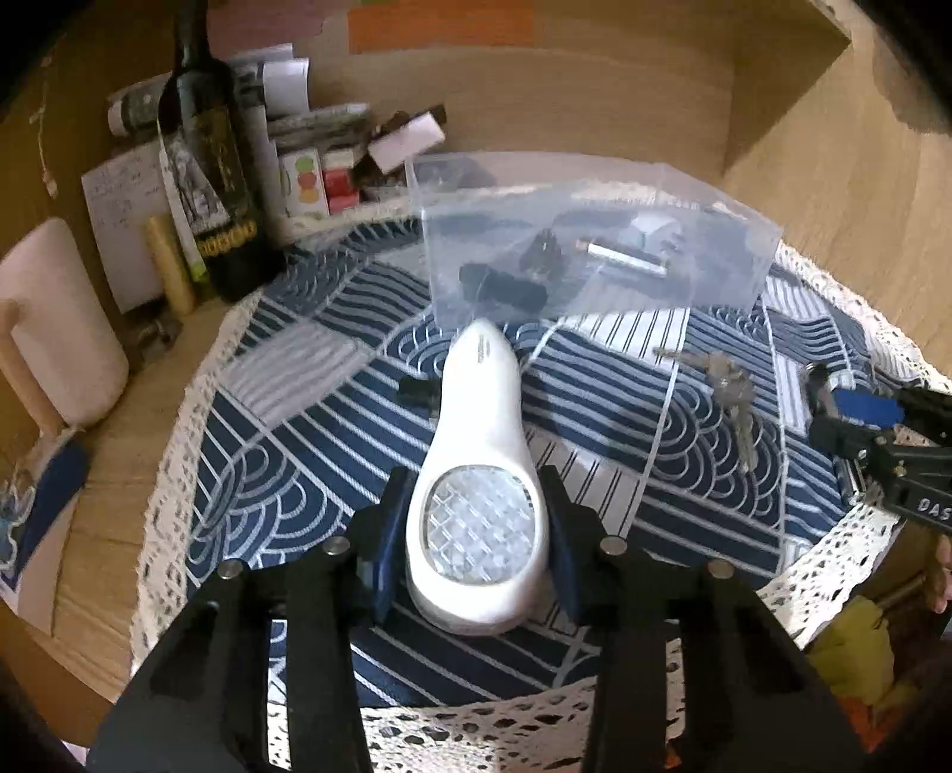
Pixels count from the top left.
Q: Along the viewing direction, how far away is the lint remover? Use metres. Leave out the unit.
A: 0.10
Q: To pick up the lint remover, how wide is it across? Use metres. Leave out the unit.
A: 0.03
